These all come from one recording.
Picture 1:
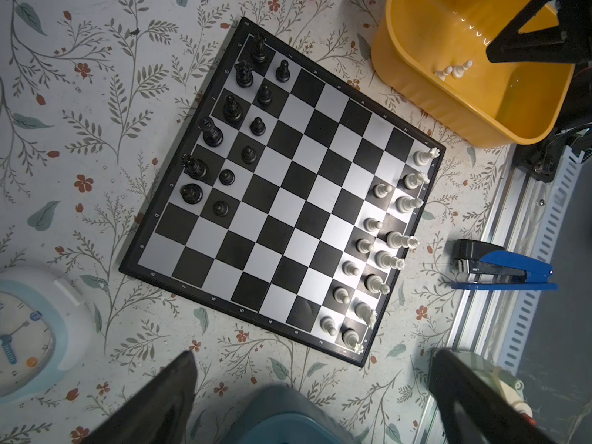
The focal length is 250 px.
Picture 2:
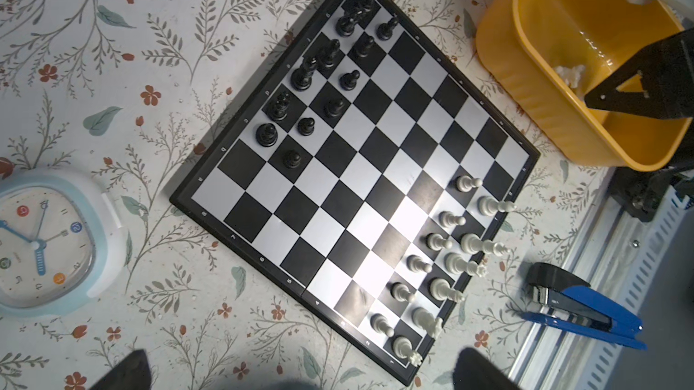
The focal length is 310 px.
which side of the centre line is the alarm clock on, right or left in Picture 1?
left
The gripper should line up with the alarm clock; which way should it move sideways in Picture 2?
left
